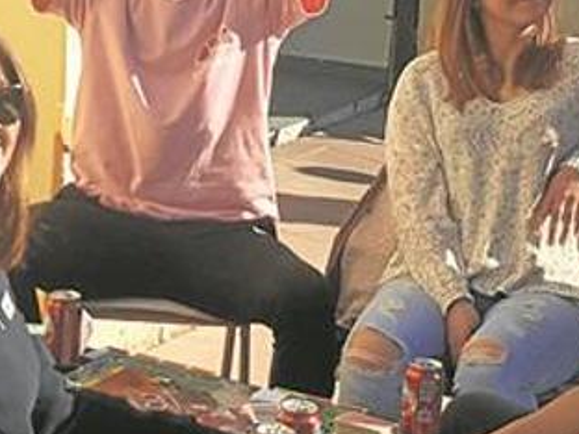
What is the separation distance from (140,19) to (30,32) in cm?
87

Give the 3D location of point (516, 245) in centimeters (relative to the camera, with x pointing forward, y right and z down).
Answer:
(351, 47, 6)

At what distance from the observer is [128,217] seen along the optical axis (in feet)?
12.5

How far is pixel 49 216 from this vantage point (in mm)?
3866

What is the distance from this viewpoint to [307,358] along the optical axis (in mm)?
3768

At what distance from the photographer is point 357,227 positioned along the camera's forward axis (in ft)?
12.7

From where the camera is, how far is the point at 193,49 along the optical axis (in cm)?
379

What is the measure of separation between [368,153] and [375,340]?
13.4ft

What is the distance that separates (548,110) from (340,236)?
2.11ft

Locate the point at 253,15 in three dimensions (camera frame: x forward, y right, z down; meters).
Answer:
(3.82, -0.08, -0.46)

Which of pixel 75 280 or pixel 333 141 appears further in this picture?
pixel 333 141

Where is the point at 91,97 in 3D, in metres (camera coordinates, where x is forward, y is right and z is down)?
(3.86, -0.45, -0.28)

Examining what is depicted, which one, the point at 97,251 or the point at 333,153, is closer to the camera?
the point at 97,251

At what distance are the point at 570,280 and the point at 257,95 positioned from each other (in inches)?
33.9

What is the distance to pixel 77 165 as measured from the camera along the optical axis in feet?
12.9

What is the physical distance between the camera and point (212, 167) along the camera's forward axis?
12.6 feet

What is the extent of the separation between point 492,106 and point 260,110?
1.97 ft

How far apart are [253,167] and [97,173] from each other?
36 cm

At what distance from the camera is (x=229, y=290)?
12.2 feet

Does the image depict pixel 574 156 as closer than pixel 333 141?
Yes

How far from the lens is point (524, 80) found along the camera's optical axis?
3531 millimetres
